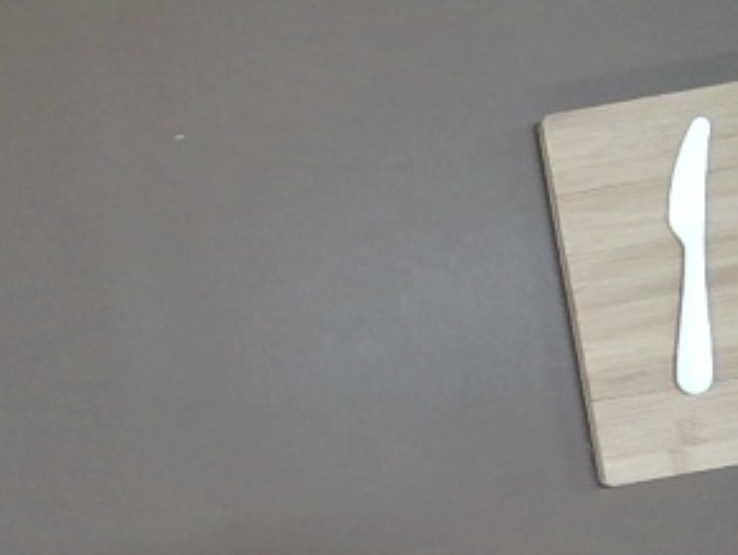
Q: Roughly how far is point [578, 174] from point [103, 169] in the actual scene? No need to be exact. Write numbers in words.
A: Thirty centimetres
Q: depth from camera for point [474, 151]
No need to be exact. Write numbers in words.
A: Sixty-five centimetres
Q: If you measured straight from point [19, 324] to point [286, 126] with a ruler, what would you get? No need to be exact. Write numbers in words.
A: Twenty-two centimetres
